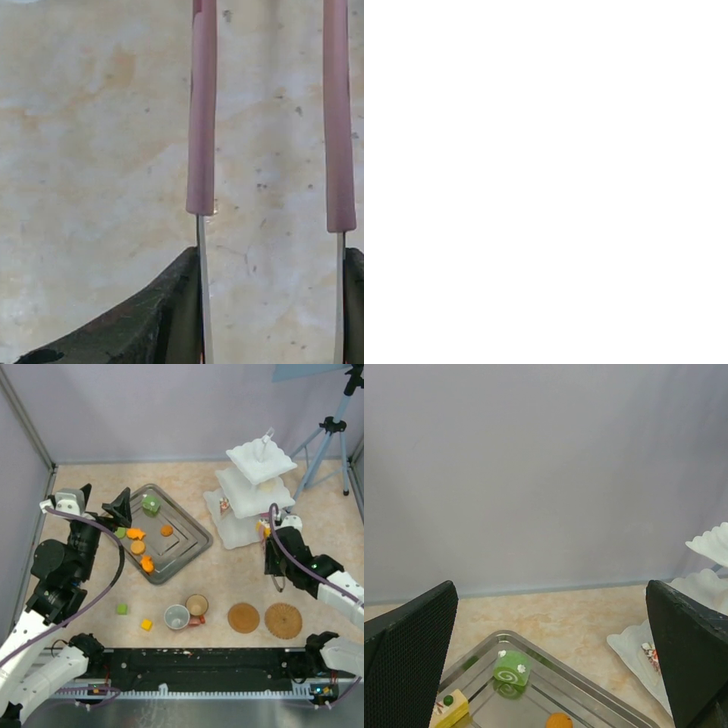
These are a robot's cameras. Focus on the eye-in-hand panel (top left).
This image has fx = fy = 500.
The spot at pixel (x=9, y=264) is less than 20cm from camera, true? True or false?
False
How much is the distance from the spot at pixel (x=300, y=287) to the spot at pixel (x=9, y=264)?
Approx. 14.8cm
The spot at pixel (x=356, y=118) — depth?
Approx. 23.2cm
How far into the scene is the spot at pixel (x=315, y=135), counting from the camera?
Approx. 23.7cm
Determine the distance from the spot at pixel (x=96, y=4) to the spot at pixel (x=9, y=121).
Approx. 7.2cm
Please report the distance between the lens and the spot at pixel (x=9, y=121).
Approx. 27.0cm
